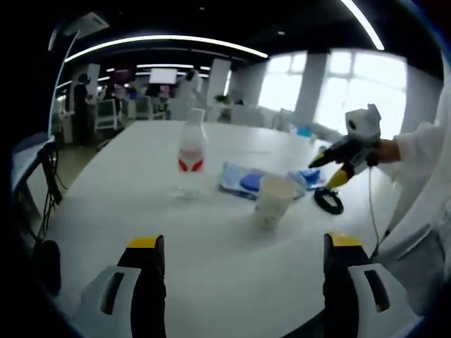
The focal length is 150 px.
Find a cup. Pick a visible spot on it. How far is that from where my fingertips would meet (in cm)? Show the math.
Where the fingertips would meet: at (237, 230), depth: about 12.4 cm
Cup: at (277, 190), depth: about 24.6 cm
Ahead = object depth - fingertip depth = 24.6 - 12.4 = 12.2 cm
Right of the fingertips: about 6.6 cm
Down from the fingertips: about -2.2 cm
Straight-line distance = sqrt(ahead^2 + right^2 + down^2) = sqrt(12.2^2 + 6.6^2 + (-2.2)^2) = 14.0 cm
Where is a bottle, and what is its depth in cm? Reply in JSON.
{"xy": [193, 137], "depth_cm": 24.5}
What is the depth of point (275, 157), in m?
0.637
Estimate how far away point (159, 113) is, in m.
2.182
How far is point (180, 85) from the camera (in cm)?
222.7
